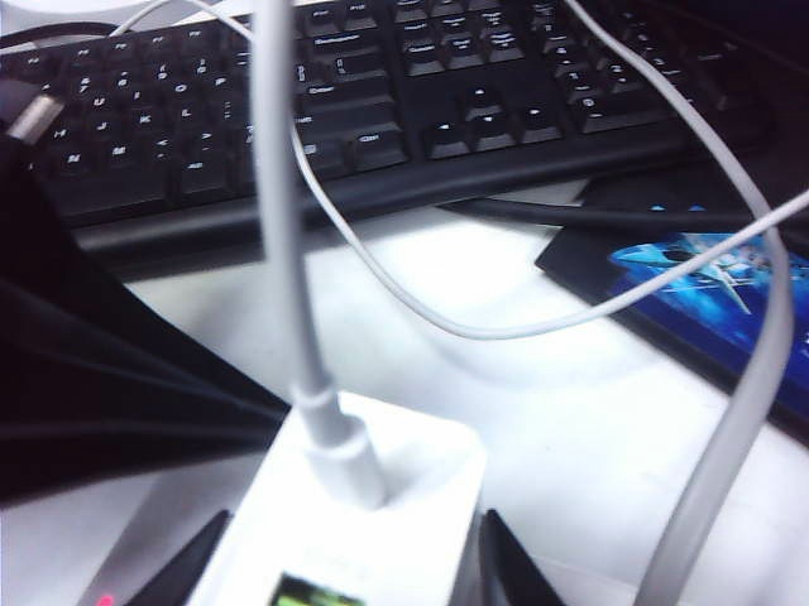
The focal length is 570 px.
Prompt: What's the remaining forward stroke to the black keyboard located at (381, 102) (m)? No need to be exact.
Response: 0.20

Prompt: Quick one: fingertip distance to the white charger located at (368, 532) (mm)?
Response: 15

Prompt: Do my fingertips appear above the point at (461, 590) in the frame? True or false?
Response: true

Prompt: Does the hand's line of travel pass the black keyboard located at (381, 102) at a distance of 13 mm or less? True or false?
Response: false

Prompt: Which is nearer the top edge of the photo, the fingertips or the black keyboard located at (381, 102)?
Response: the black keyboard located at (381, 102)

